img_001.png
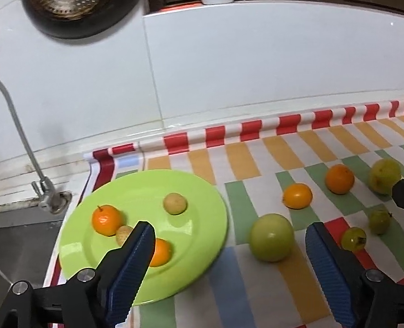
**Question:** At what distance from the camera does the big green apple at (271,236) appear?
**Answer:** Approximately 9.0 in.

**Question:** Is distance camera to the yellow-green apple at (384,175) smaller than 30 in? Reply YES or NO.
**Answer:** YES.

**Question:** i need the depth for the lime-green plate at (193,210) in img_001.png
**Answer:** Approximately 12.6 in.

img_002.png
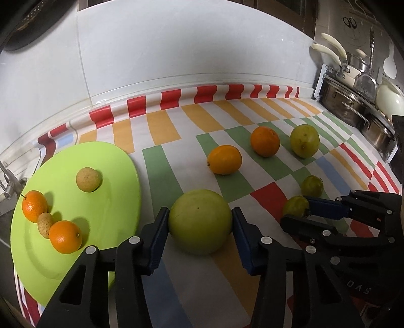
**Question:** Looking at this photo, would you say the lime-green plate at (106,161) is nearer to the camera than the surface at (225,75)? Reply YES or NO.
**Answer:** YES.

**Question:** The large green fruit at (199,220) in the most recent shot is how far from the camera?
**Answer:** Approximately 3.6 in.

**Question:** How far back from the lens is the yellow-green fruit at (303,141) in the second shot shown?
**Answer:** Approximately 6.8 in.

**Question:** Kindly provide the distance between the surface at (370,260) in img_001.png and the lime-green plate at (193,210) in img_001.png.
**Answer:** Approximately 8.8 in.

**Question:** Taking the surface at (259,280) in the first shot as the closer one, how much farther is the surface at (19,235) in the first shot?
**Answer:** Approximately 5.1 in.

